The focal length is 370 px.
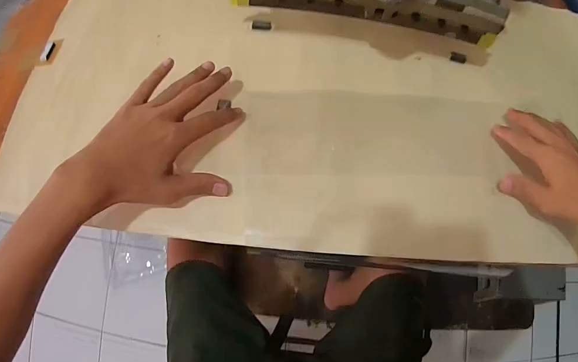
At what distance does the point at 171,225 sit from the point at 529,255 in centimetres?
37.1

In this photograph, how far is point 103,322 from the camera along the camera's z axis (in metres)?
1.066

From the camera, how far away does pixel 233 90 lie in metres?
0.385

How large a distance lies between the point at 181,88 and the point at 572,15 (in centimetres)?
68.6

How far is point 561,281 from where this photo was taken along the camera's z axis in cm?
98.4

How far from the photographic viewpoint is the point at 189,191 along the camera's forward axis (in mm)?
311

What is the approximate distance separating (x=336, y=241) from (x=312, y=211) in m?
0.035

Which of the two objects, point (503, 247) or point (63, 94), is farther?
point (63, 94)

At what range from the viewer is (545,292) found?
0.978 m

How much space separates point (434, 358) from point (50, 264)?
1225 mm

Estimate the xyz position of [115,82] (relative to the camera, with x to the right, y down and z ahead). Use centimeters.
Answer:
(-21.6, -12.3, 40.3)

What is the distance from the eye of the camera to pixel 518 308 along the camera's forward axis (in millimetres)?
1133

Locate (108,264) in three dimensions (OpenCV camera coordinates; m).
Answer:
(-0.618, 0.274, 1.105)

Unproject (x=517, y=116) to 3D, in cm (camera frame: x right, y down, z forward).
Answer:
(25.7, -7.8, 35.0)

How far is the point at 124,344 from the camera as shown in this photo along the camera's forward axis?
107.6cm

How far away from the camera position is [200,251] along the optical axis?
0.603 metres

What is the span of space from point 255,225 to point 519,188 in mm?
271

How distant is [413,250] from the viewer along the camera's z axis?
0.324m

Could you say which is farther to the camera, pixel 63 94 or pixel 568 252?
pixel 63 94

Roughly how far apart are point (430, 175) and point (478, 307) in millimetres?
1043
